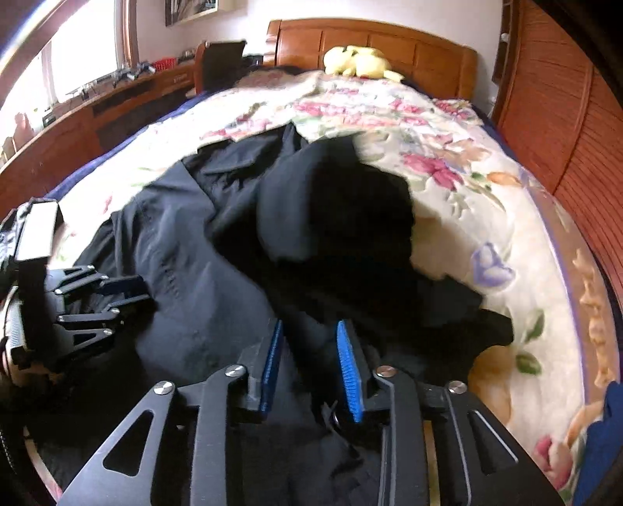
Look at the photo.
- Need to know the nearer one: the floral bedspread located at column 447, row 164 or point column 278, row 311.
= point column 278, row 311
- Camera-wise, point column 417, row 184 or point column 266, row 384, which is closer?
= point column 266, row 384
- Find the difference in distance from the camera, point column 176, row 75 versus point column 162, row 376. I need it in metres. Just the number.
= 0.887
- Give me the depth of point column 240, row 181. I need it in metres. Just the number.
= 0.305
